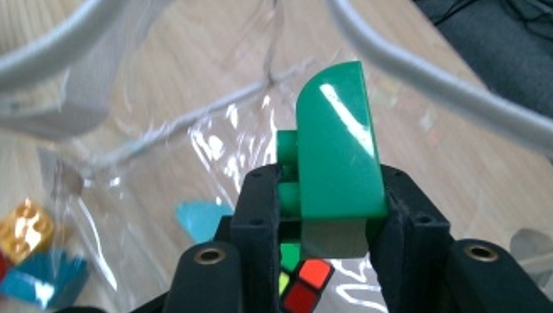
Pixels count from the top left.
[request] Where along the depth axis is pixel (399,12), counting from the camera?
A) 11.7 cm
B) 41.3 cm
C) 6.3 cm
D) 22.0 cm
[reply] B
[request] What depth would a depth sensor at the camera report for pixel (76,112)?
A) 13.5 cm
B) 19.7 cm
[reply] A
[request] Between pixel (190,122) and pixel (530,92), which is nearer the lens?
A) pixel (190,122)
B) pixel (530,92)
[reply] A
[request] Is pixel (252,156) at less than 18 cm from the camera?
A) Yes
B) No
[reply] B
